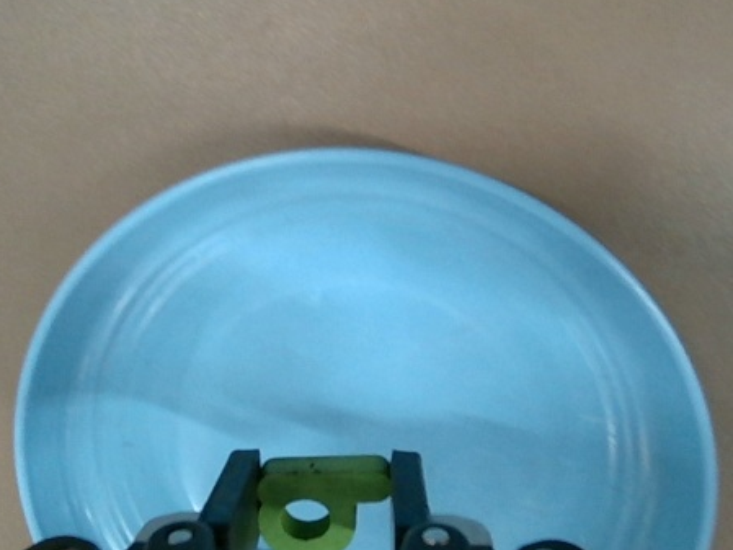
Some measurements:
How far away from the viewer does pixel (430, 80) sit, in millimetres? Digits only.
173
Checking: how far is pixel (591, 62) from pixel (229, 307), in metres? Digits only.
0.122
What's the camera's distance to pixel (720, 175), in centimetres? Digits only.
17.3
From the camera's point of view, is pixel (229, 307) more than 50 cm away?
No.
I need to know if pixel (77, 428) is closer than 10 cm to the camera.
No.
